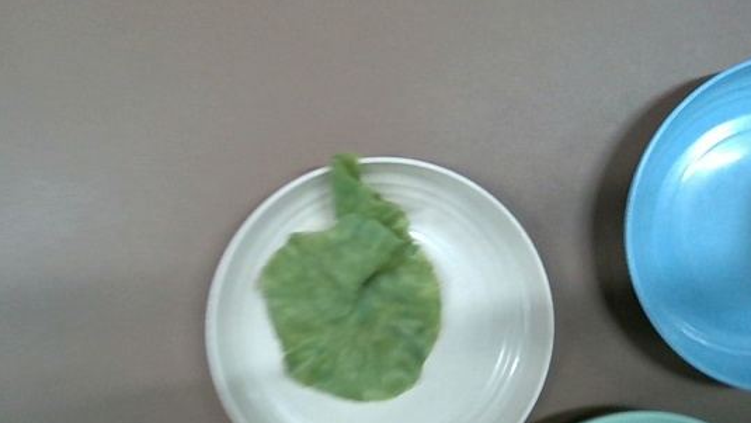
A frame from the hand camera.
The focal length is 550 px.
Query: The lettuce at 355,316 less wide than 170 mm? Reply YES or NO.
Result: YES.
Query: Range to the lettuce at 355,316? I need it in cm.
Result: 32.0 cm.
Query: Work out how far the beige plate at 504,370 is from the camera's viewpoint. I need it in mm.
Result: 324 mm.
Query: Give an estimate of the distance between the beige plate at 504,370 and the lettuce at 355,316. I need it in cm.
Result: 9.5 cm.
